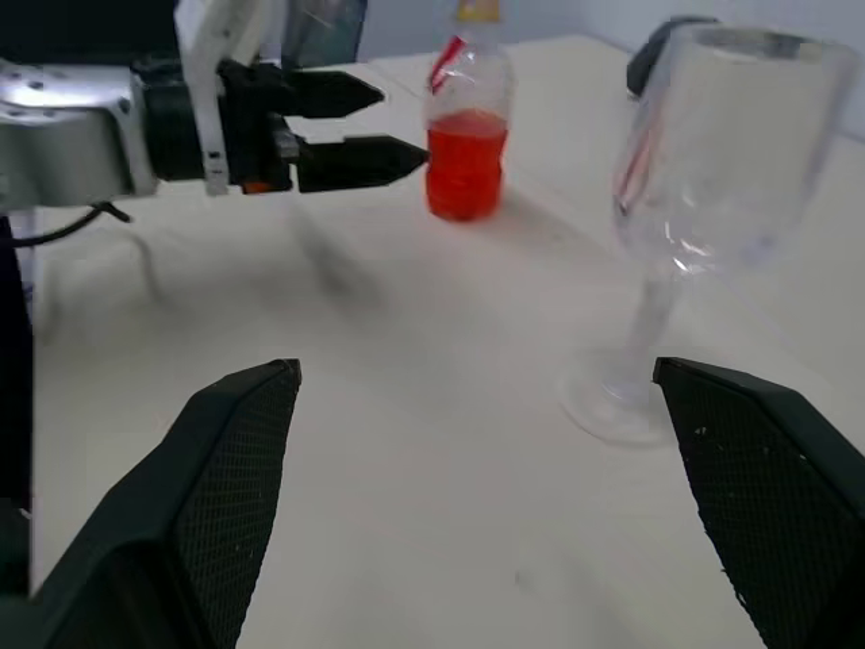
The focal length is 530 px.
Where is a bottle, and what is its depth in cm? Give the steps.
Location: (469, 87)
Edges: (426, 104), (509, 115)
Apparent size = sqrt((509 - 426)**2 + (115 - 104)**2) = 84 px
Physical size ~ 5.9 cm
Distance = focal length * physical size / apparent size = 530 * 5.9 / 84 = 37.2 cm
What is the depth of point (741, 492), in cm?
7.7
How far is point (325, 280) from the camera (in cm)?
35.2
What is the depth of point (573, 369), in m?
0.300
